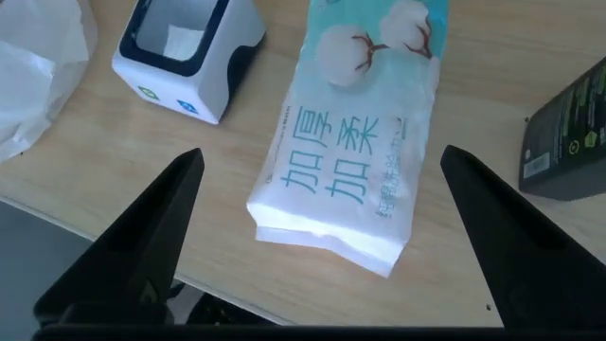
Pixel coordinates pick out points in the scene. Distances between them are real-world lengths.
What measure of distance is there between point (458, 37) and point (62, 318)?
0.344m

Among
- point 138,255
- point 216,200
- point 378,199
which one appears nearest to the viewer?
point 138,255

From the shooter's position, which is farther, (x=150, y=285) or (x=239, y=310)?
(x=239, y=310)

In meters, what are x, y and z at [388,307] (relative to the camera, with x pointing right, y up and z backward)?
(0.065, -0.105, -0.235)

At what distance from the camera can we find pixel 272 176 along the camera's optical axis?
209 millimetres

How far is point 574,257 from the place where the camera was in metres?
0.072

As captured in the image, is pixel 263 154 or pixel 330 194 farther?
pixel 263 154

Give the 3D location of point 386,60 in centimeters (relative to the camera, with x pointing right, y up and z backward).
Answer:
(5.9, 7.8, -21.9)

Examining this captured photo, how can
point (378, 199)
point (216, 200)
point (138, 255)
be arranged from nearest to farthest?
1. point (138, 255)
2. point (378, 199)
3. point (216, 200)

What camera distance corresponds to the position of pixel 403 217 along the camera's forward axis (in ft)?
0.646

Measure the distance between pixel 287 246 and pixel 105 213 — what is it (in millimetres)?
170

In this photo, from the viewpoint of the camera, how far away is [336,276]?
0.244 m

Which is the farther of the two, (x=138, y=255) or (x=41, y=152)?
(x=41, y=152)

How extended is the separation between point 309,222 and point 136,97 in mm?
241

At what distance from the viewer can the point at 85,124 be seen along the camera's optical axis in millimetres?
316

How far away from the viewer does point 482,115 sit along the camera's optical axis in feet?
0.881

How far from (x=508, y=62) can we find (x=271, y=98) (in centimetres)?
22.2

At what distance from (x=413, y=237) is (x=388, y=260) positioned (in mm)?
55

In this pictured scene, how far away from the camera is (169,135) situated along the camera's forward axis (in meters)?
0.299

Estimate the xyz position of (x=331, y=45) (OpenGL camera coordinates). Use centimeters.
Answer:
(2.2, 9.4, -23.4)

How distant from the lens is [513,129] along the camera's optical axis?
0.854 feet

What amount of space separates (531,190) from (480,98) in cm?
9.0

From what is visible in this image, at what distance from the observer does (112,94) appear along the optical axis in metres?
0.326
